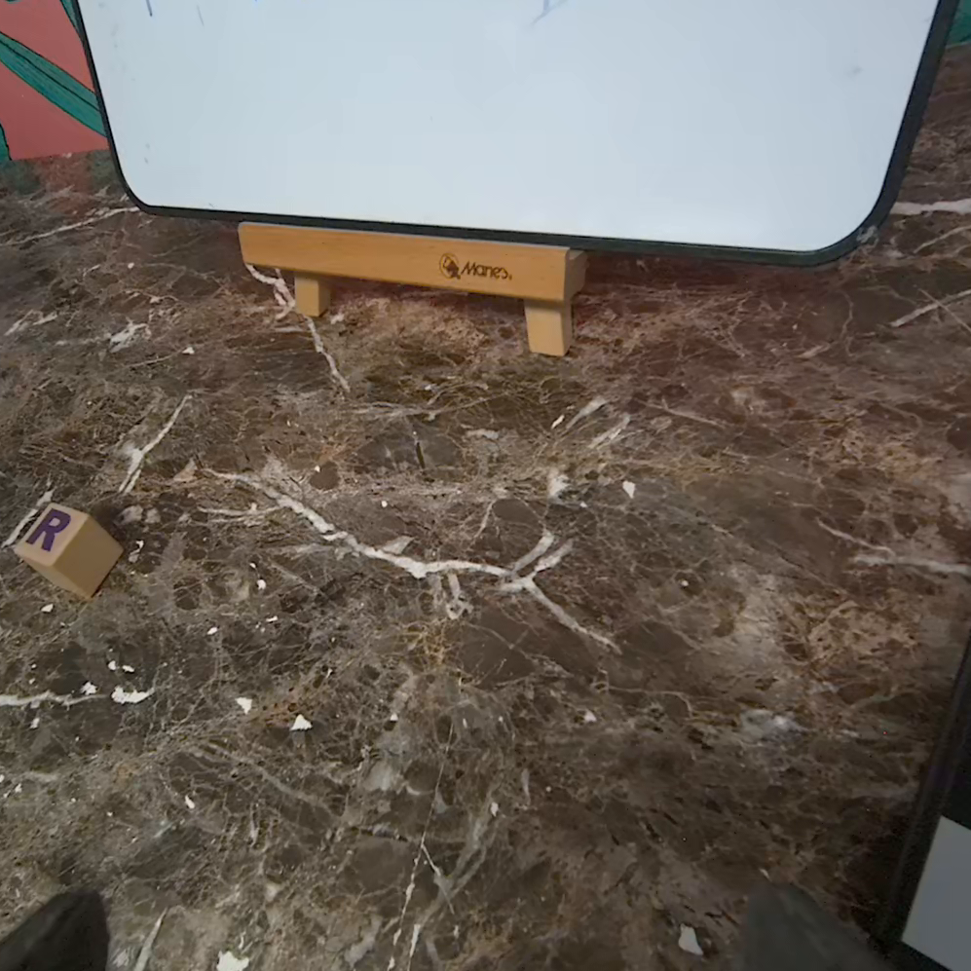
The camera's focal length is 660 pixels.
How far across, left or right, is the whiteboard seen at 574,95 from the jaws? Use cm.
Right: 6.4 centimeters.
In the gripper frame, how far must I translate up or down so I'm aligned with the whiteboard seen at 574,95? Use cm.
Up: 12.3 centimeters.
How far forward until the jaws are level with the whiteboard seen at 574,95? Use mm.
~258 millimeters.
